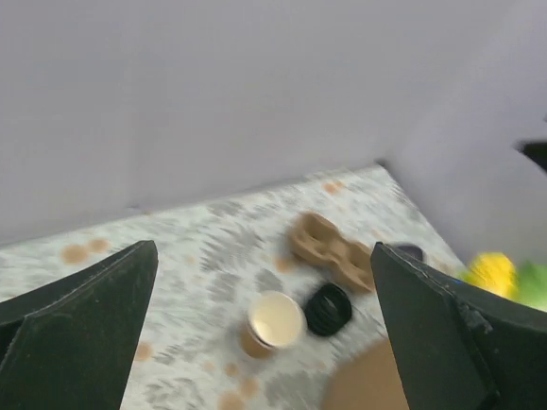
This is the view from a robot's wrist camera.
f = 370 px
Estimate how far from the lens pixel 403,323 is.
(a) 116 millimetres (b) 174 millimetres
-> (a)
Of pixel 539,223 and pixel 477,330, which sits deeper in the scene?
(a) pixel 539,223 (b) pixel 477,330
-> (a)
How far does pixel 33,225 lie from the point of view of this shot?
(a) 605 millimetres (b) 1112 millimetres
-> (a)
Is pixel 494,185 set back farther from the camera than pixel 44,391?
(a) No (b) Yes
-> (b)
